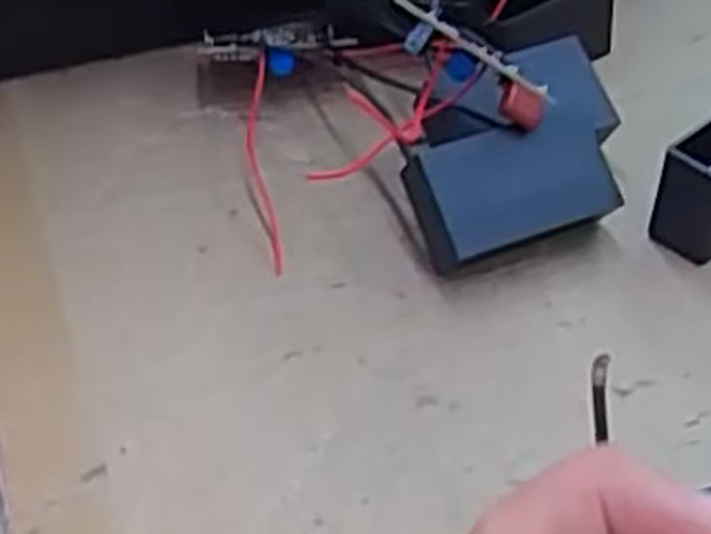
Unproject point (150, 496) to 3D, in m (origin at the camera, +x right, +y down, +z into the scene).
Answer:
(-0.043, 0.047, 0.264)

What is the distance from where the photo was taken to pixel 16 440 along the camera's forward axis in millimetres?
283

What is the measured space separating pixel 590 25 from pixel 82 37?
0.514 feet

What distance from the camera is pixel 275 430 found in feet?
0.91

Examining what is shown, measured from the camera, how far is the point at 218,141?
1.185 ft

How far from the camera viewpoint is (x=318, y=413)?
0.923 ft

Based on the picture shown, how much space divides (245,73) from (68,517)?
167mm

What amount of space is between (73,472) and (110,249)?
7.8cm

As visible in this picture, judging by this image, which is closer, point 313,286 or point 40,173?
point 313,286

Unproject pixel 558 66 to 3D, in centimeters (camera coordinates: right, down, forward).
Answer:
(5.5, -5.4, 33.4)

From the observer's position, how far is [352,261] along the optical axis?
1.045ft

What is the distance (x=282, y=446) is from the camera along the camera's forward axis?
0.27 metres

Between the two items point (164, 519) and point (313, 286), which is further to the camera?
point (313, 286)

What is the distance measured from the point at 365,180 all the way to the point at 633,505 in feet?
0.62

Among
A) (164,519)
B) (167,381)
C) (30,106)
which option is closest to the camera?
(164,519)

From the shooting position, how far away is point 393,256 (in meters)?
0.32

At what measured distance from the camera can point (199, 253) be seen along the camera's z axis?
32.5cm

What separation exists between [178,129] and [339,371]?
115mm

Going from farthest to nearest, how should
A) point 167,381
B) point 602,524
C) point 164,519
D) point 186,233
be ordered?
point 186,233 > point 167,381 > point 164,519 > point 602,524

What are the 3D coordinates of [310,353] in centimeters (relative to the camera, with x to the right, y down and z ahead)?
(-1.1, 2.0, 29.4)

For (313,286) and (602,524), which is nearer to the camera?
(602,524)

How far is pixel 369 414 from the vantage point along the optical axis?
28.1 centimetres

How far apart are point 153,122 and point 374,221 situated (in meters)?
0.09
